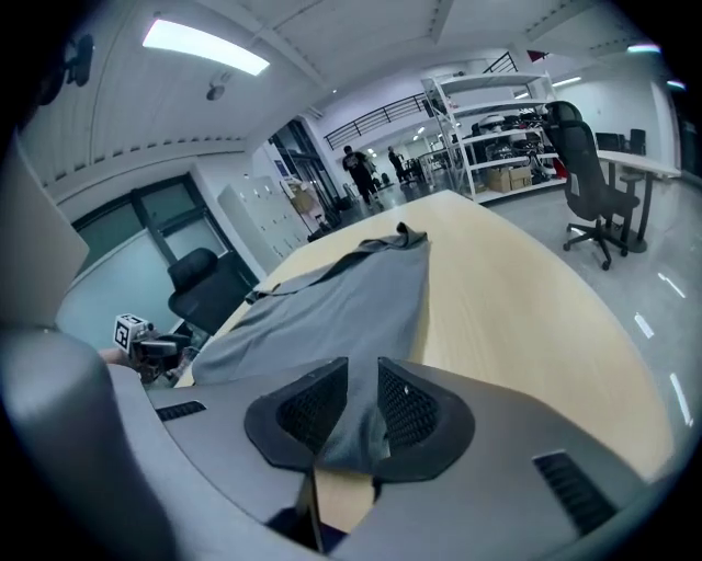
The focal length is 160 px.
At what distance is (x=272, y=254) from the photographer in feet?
7.126

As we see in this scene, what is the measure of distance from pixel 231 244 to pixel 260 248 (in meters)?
0.598

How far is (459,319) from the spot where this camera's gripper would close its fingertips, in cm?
15.8

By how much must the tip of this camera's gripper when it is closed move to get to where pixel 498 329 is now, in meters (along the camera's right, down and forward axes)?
(0.166, 0.004, 0.047)

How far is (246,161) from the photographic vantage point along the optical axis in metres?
2.356

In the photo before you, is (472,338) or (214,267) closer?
(472,338)

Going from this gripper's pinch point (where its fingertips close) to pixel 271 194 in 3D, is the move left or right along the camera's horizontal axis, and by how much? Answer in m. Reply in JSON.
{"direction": "left", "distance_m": 1.416}

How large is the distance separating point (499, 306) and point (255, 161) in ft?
13.380

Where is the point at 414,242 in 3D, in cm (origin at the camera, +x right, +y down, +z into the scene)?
(13.6, -9.5, 40.1)

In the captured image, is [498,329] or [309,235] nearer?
[498,329]

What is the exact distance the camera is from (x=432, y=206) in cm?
60.7

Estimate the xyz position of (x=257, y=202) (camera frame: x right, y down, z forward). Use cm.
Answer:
(-147.0, -111.5, 200.9)

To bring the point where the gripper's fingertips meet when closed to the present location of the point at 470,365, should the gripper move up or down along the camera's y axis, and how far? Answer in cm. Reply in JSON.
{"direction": "down", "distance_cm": 3.6}

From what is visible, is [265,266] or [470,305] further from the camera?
[265,266]

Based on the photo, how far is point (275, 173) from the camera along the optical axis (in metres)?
3.053

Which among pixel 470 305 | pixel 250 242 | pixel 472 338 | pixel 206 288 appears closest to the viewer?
pixel 472 338

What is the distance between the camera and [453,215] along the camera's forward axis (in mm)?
456

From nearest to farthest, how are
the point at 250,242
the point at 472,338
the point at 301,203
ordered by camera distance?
the point at 472,338 → the point at 250,242 → the point at 301,203

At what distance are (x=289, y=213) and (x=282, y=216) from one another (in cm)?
20.9

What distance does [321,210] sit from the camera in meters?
3.929

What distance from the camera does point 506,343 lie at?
0.137 m

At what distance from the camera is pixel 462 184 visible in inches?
86.20

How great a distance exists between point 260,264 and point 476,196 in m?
3.420

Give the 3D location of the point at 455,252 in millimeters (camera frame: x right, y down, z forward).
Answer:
(192, -56, 304)

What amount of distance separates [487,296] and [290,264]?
2.833 ft

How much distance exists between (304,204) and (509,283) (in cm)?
402.1

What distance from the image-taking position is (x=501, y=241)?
26.1 cm
